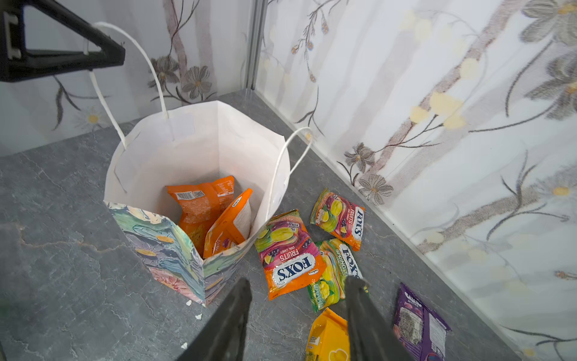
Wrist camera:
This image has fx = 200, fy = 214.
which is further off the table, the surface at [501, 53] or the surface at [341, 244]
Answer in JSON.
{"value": "surface at [501, 53]"}
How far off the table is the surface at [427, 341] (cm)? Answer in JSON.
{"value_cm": 3.6}
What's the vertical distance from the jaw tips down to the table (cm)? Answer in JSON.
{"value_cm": 37.2}
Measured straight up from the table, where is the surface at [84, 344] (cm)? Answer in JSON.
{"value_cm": 0.0}
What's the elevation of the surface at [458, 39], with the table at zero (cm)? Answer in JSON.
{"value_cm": 41.2}
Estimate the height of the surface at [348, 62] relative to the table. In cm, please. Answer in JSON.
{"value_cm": 27.0}
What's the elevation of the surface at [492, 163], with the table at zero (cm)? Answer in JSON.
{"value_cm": 28.3}
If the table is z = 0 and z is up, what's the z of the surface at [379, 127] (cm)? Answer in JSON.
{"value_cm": 19.1}
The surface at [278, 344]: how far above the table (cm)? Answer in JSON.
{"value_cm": 0.0}
